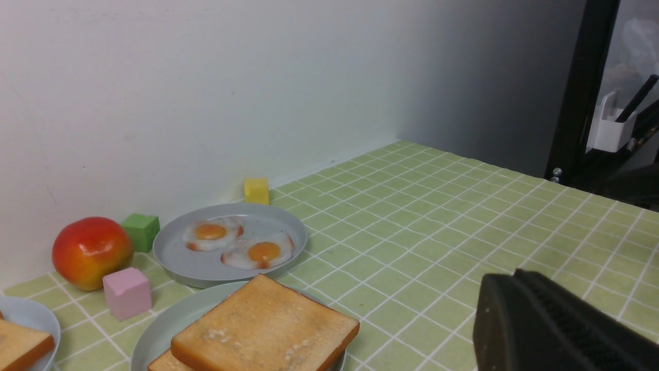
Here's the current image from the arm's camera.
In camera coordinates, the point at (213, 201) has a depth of 70.1 cm.
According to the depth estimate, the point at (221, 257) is 57.2 cm from the camera.
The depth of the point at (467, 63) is 118.1 cm.
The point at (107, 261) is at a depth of 49.3 cm.
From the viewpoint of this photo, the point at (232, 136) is 69.2 cm away.
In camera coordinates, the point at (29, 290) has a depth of 51.4 cm.
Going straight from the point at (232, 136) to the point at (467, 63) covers 73.3 cm.
